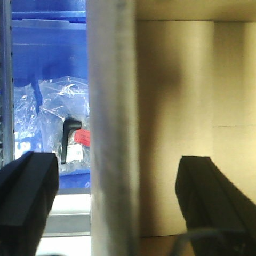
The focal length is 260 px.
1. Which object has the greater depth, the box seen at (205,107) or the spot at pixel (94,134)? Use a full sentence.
Of the box seen at (205,107) and the spot at pixel (94,134), the camera is farther from the box seen at (205,107).
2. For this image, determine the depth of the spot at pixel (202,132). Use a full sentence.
The range from the camera to the spot at pixel (202,132) is 33.3 centimetres.
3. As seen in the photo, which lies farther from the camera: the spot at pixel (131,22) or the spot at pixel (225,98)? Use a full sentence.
Seen from the camera, of the spot at pixel (131,22) and the spot at pixel (225,98) the further one is the spot at pixel (225,98).
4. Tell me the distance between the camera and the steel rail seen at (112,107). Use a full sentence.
The z-distance from the camera to the steel rail seen at (112,107) is 6.6 centimetres.
